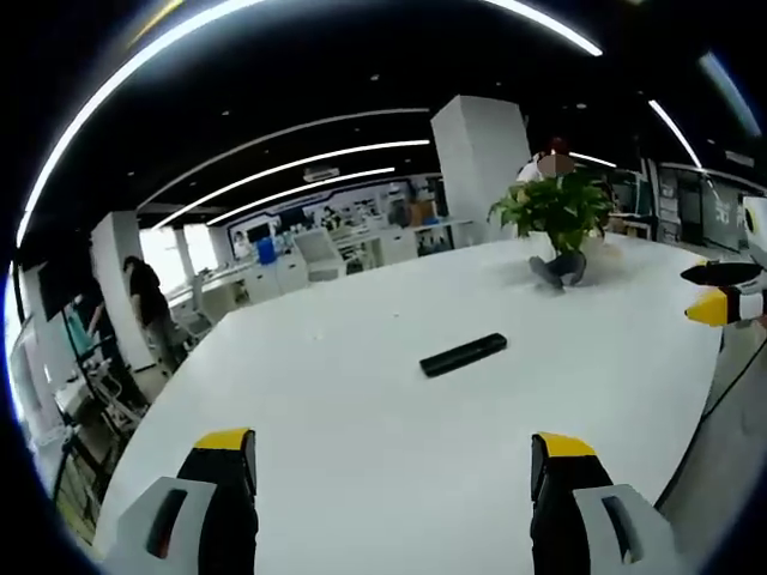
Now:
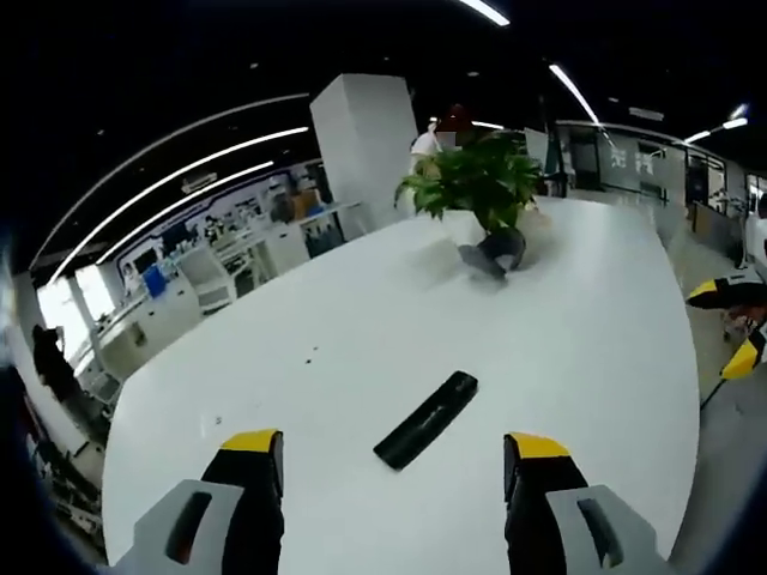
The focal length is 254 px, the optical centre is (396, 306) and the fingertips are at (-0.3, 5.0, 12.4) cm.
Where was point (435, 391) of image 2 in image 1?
[477, 339]
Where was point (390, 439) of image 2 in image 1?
[435, 358]
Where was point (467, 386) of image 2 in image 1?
[500, 343]
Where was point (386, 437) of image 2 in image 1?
[432, 357]
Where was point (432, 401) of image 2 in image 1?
[472, 344]
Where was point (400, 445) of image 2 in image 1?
[440, 362]
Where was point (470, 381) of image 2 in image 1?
[503, 341]
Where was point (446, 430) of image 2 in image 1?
[477, 362]
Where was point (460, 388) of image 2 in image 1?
[495, 342]
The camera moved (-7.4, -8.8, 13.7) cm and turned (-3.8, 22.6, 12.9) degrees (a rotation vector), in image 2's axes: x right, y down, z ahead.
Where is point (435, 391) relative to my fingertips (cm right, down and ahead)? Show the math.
Match in image 1: (477, 339)
Lens distortion: small
Corrected for the turn = (477, 339) rotated by (3.8, -22.6, -12.9) degrees = (378, 314)
Parallax in y = 314 − 391 = -77 px
Pixels from centre = 314 − 306 = 8 px
Depth = (focal length × move down − pixels from centre × move ahead) / parallax = (254 × (-8.8) − 8 × 13.7) / (-77) = (-2235.2 − 109.6) / (-77) = -2344.8 / (-77) = 30.5 cm
Right of the camera ≈ 5.0 cm
Down from the camera ≈ 10.6 cm
Offset = (right, down, depth) − fingertips = (5.0, 10.6, 30.5) − (-0.3, 5.0, 12.4) = (5.3, 5.6, 18.1) cm
If I closed now, would that point be between the fingertips? no
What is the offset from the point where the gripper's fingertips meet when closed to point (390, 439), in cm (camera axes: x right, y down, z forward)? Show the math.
Match in image 1: (435, 358)
Lens distortion: too large to triangulate
Depth ≈ 25.5 cm
Right of the camera ≈ -0.7 cm
Down from the camera ≈ 14.7 cm
Offset = (right, down, depth) − fingertips = (-0.7, 14.7, 25.5) − (-0.3, 5.0, 12.4) = (-0.4, 9.7, 13.1) cm
If I closed now, would that point be between the fingertips? no
